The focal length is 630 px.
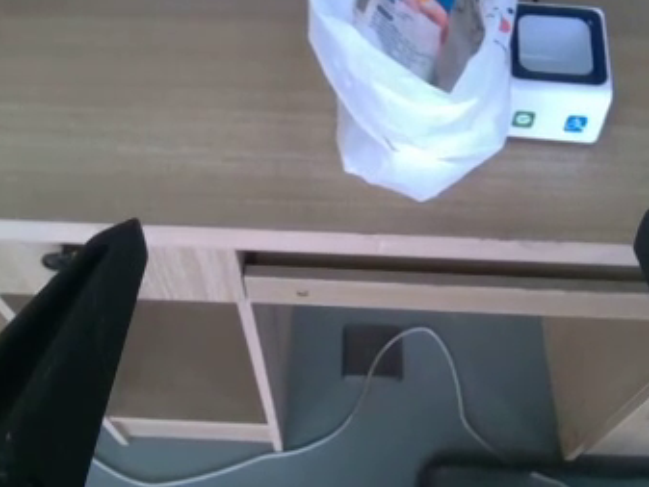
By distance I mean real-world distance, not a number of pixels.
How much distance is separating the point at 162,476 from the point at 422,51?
864 millimetres

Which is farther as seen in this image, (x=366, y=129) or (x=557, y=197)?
(x=557, y=197)

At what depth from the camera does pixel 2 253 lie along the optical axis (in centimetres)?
55.5

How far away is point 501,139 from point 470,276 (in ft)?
0.526

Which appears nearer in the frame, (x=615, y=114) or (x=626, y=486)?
(x=615, y=114)

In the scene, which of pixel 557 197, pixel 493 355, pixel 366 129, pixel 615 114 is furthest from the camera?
pixel 493 355

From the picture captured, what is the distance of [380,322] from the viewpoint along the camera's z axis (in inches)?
48.63

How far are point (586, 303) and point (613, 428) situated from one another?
38.4 cm

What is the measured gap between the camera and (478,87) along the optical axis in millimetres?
425

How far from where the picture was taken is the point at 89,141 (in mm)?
558

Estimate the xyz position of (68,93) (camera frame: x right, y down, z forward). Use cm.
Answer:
(-23.7, -13.7, 59.3)

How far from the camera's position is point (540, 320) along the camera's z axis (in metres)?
1.242

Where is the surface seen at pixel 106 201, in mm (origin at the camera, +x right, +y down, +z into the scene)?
(-177, -33, 519)

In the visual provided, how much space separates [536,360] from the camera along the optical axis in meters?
1.196

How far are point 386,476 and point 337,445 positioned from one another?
3.80 inches

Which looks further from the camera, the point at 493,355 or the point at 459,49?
the point at 493,355

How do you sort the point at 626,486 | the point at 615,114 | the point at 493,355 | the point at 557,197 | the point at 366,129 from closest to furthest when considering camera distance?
1. the point at 366,129
2. the point at 557,197
3. the point at 615,114
4. the point at 626,486
5. the point at 493,355

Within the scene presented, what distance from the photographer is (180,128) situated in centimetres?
56.9

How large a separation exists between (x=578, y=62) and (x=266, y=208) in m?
0.290

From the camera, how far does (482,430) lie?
44.15 inches

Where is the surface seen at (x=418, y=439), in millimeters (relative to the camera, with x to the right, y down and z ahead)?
(161, 344, 1109)

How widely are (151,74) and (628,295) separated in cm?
48.8

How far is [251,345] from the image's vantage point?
74.9 centimetres
